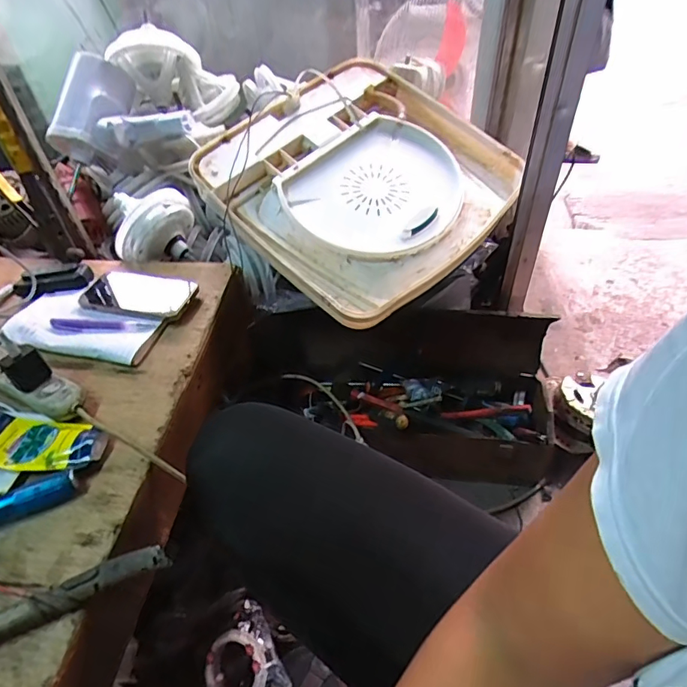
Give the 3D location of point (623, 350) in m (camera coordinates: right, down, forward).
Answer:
(0.625, 0.015, 1.074)

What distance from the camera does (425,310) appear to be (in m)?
0.806

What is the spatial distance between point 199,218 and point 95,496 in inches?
22.80

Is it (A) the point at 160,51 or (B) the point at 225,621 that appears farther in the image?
(A) the point at 160,51

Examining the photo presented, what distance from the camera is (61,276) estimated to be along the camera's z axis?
27.95 inches

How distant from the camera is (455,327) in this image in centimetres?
82.4

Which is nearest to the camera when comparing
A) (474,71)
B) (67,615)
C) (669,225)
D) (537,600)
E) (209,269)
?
(537,600)

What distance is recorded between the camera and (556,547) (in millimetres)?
240

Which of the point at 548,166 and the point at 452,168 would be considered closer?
the point at 548,166

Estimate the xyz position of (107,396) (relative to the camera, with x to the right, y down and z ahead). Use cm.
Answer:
(-28.9, 6.5, 58.6)

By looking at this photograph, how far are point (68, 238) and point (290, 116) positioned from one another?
407 mm

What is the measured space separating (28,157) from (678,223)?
1.709 metres

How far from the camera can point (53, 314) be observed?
0.668 metres

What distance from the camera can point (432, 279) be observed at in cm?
68.3

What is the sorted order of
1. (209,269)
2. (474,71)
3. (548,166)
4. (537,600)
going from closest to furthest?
(537,600)
(548,166)
(209,269)
(474,71)

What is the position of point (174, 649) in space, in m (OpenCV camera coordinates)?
(-0.235, 0.425, 0.667)

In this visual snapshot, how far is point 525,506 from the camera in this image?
80.5 centimetres

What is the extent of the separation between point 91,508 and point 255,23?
0.989 metres

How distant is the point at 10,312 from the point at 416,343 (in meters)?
0.645

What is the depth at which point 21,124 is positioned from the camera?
0.677 metres

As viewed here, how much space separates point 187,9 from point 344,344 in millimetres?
709

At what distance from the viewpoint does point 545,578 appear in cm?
24.1

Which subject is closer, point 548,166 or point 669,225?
point 548,166
